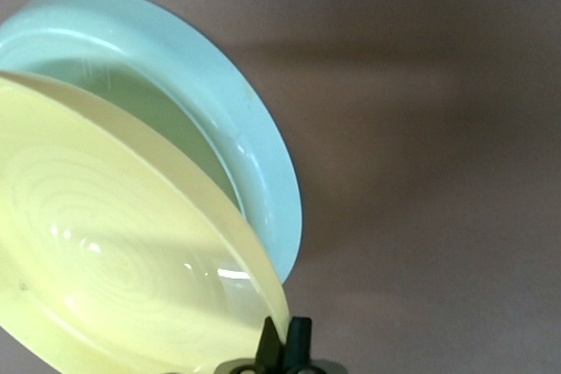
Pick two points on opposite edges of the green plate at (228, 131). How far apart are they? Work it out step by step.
Physical size ≈ 13.8 cm
Edge pixels: (28, 5), (299, 198)
Size in the image = sqrt((299 - 28)^2 + (198 - 5)^2) = 333 px
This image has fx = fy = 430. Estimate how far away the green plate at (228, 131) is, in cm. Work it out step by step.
Distance from the camera = focal length * physical size / size in the image = 430 * 13.8 / 333 = 17.8 cm
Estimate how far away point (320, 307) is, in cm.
21.4
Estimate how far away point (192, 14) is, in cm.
16.4
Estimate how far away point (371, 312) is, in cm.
20.4
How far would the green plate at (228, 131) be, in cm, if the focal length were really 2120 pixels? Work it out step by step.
Distance from the camera = focal length * physical size / size in the image = 2120 * 13.8 / 333 = 87.9 cm
